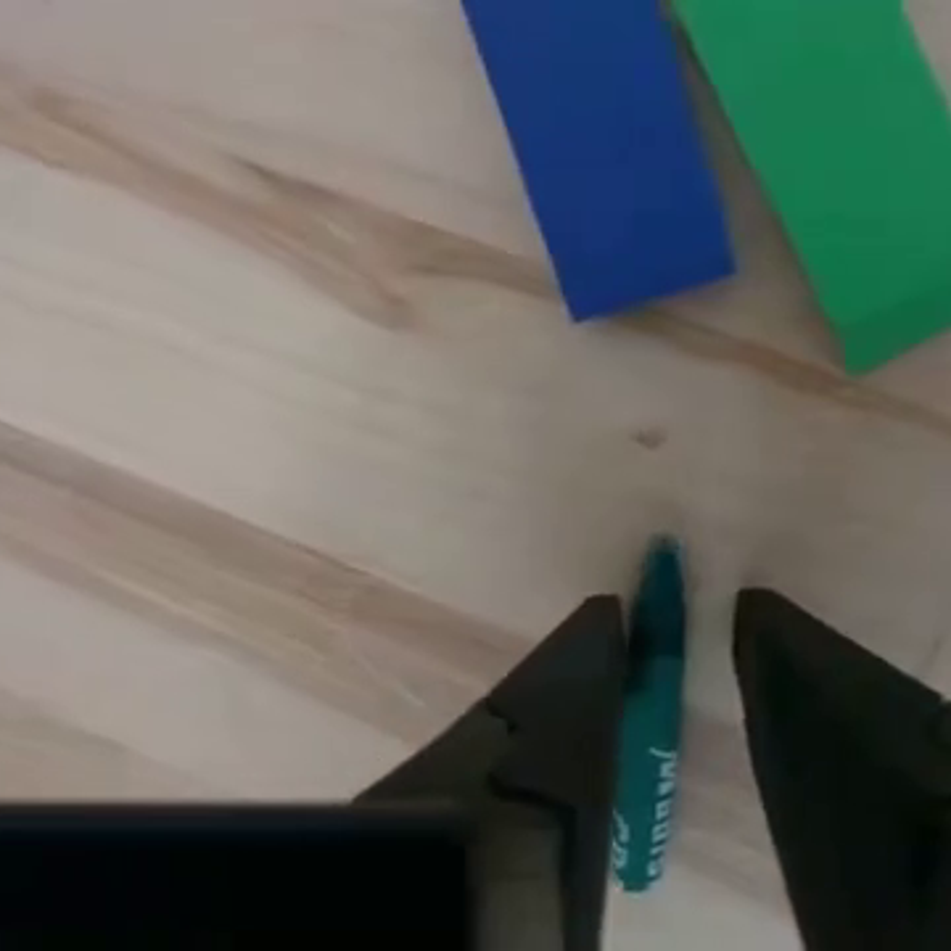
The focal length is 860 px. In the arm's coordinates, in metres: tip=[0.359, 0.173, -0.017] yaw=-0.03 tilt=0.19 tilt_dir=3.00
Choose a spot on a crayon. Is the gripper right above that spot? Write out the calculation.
Crayon: pixel (653, 714)
Where the gripper would land: (677, 624)
Gap right in the image ≈ -0.002 m
Gap up in the image ≈ -0.005 m
Image right, in the arm's axes = (cos(yaw), sin(yaw)) = (cos(-0.03), sin(-0.03)) = (1.000, -0.030)
Image up, in the arm's axes = (-sin(yaw), cos(yaw)) = (0.030, 1.000)
Move = gap right × image right + gap up × image up = -0.002 × (1.000, -0.030) + (-0.005) × (0.030, 1.000) = (-0.002, -0.005) m
Target = tip + move = (0.359, 0.173) + (-0.002, -0.005) = (0.357, 0.168) m
Length of the move = √((-0.002)² + (-0.005)²) = 0.005 m
Lined up (within 0.02 m)? 0.005 < 0.02, so yes
